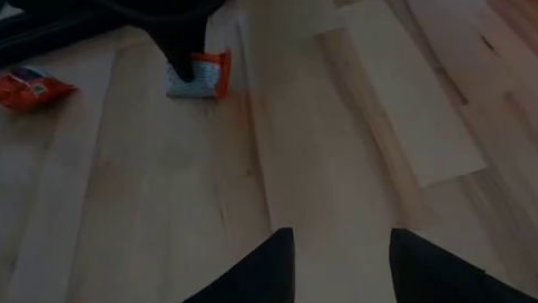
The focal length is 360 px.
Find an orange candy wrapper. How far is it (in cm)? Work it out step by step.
Location: (27, 89)
Endpoints: (23, 67), (38, 107)
Size in the image = sqrt((38 - 23)**2 + (107 - 67)**2) = 43 px
True size ~ 3.9 cm
Depth = focal length * true size / size in the image = 360 * 3.9 / 43 = 32.7 cm
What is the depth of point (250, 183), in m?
0.24
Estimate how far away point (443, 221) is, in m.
0.20
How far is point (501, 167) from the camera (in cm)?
21.0
